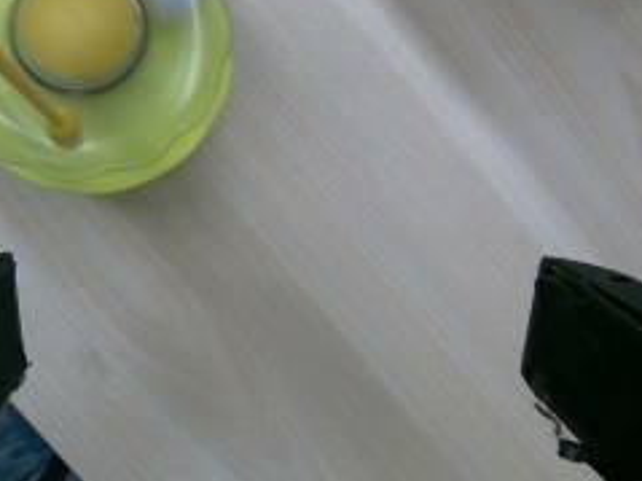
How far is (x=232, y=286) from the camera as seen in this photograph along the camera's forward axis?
21.2 centimetres

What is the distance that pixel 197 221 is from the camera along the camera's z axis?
8.23 inches

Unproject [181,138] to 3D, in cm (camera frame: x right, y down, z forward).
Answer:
(-3.9, -2.9, 15.9)

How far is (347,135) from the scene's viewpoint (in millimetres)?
223

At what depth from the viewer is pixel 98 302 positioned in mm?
201

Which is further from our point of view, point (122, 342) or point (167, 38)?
point (122, 342)

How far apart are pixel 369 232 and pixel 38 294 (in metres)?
0.123

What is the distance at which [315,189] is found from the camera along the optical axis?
0.720 feet

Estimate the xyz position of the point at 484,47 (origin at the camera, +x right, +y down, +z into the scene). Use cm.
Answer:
(6.1, -7.4, 23.6)

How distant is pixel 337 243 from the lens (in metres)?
0.221

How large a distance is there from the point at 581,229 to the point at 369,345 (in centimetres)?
9.4

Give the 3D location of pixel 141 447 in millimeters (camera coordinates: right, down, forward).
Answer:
(-65, 75, 204)

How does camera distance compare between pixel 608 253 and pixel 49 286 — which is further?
pixel 608 253

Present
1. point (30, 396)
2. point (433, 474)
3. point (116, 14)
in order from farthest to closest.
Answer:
point (433, 474)
point (30, 396)
point (116, 14)

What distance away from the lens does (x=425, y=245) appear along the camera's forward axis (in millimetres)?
229

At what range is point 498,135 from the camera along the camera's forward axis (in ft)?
0.776

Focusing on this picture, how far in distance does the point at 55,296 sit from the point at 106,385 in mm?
37

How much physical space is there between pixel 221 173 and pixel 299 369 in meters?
0.078

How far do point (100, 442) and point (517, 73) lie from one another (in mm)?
208

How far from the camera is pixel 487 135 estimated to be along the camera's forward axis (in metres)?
0.236

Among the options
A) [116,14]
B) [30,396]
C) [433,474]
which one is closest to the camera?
[116,14]

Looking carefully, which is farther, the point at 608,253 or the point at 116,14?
the point at 608,253

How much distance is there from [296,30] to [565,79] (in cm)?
10.6
